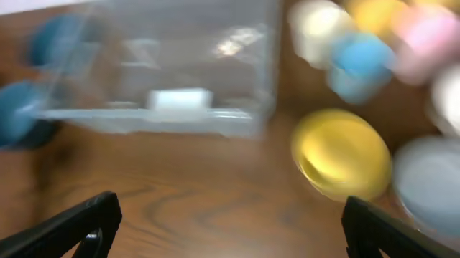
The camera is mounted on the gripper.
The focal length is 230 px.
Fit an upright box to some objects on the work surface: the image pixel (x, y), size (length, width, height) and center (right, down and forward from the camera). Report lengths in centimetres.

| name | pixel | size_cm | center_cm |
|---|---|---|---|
| light blue cup | [361, 63] | [10.3, 7.3, 8.1] | [21.1, -9.0, 36.9] |

